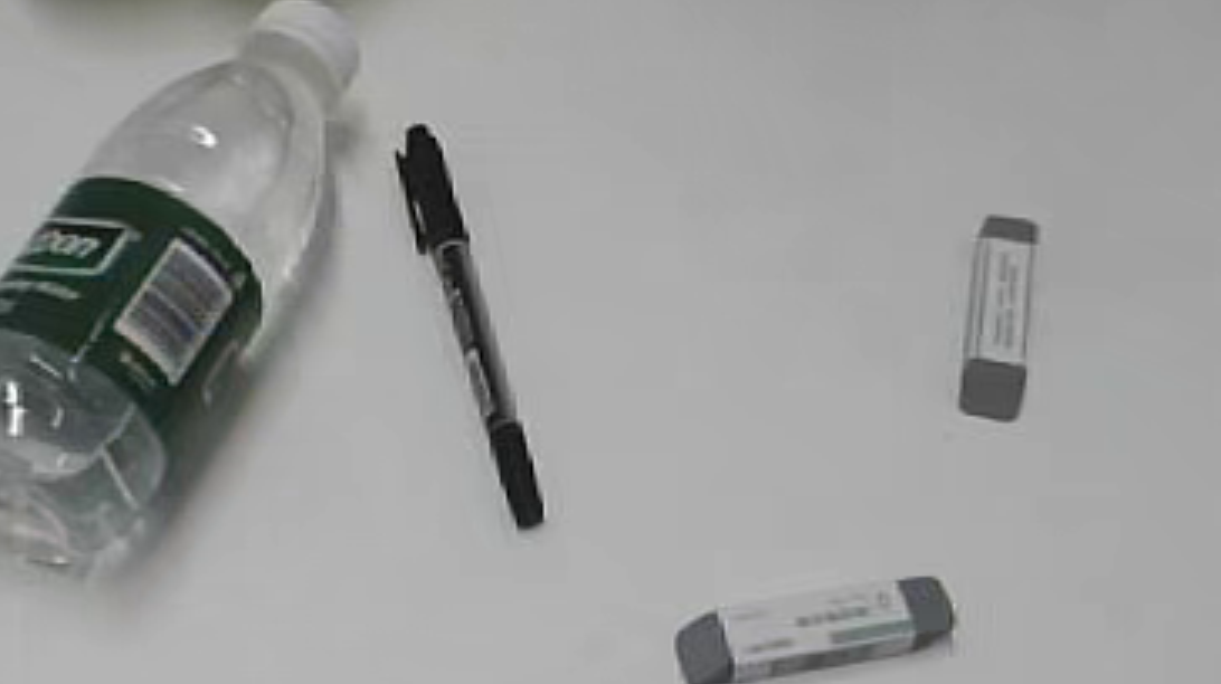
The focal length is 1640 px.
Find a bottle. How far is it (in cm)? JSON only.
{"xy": [122, 300], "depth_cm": 38.0}
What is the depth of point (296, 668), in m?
0.39
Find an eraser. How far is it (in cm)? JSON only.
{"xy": [816, 632], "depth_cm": 38.6}
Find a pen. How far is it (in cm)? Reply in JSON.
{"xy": [471, 326], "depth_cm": 43.9}
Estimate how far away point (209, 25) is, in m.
0.52
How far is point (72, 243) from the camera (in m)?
0.39
